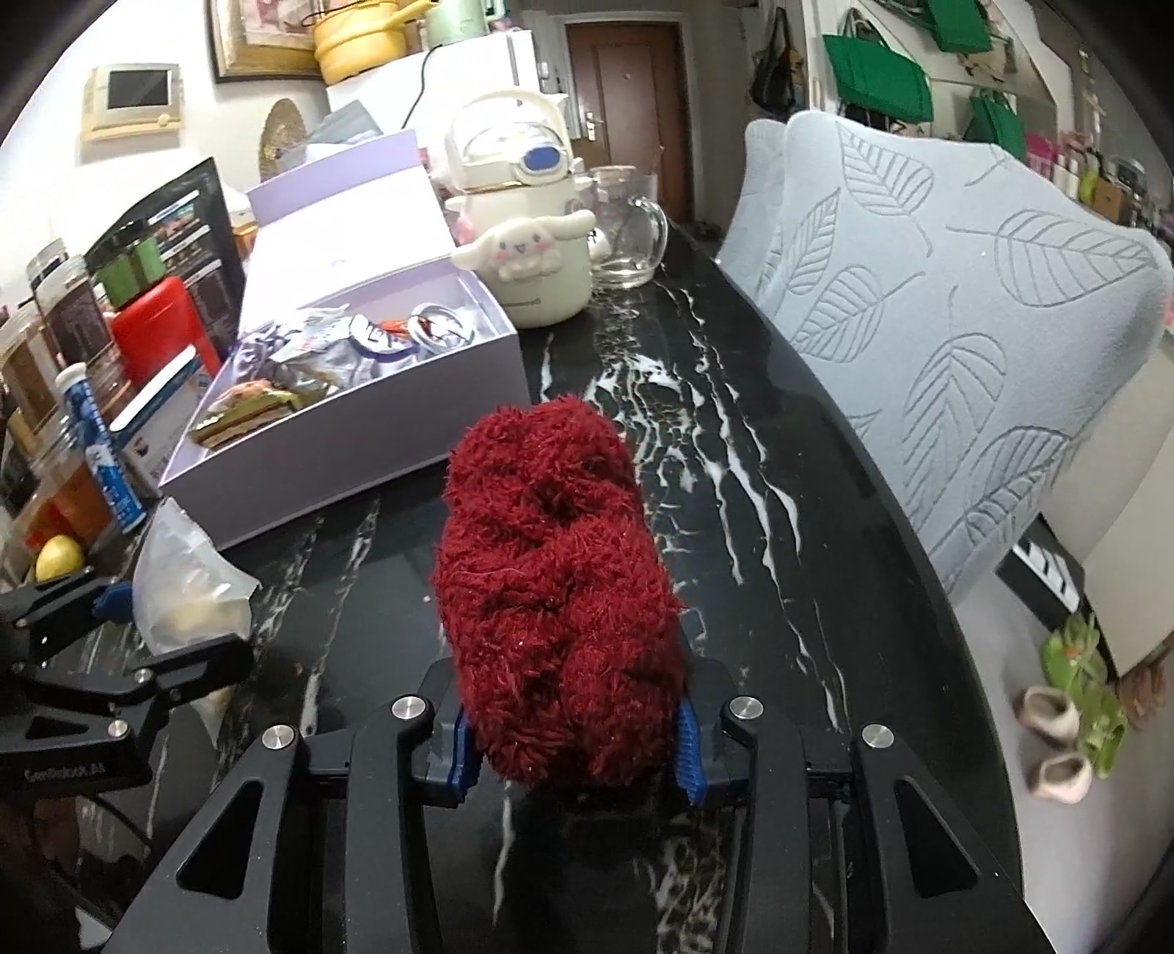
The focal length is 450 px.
Query: Check whether the width of the fuzzy red yarn roll is under 0.8 inches. Yes or no?
Result: no
Query: For the log: distance between the white character kettle at pixel (523, 223) and the fuzzy red yarn roll at pixel (556, 601)? No need to be exact.
Result: approximately 11 inches
